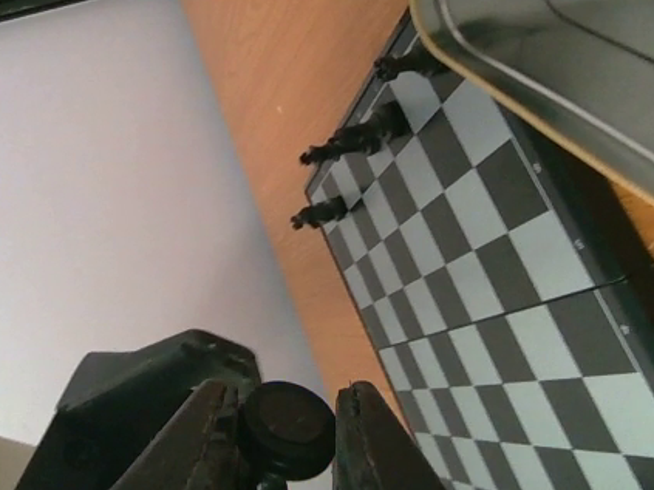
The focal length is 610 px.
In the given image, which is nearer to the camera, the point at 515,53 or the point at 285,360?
the point at 515,53

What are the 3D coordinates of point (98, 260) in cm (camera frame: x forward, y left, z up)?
(74.2, 28.7, -1.9)

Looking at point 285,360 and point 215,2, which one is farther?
point 285,360

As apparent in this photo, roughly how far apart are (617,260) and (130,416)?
16.8 centimetres

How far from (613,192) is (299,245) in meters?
0.427

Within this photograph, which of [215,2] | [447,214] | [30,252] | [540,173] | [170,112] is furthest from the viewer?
[170,112]

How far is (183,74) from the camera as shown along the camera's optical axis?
0.795m

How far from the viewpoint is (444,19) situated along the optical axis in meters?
0.192

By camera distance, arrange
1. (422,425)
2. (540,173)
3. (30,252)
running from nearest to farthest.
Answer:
(540,173), (422,425), (30,252)

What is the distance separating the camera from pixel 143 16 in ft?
2.593

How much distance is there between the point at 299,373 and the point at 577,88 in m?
0.662

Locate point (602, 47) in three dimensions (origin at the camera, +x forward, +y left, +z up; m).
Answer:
(0.195, -0.088, 0.064)

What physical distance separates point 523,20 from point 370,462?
180mm

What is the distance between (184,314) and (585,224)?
61.3 cm

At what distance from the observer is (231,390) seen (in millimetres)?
83

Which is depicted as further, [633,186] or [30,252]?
[30,252]

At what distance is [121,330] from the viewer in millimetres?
741

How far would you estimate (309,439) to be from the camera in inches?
3.50

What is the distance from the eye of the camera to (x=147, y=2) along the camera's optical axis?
0.793 metres

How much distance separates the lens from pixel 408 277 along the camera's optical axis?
0.370 metres

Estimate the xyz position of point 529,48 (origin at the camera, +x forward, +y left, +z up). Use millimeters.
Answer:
(192, -64, 62)

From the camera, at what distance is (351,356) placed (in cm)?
59.3
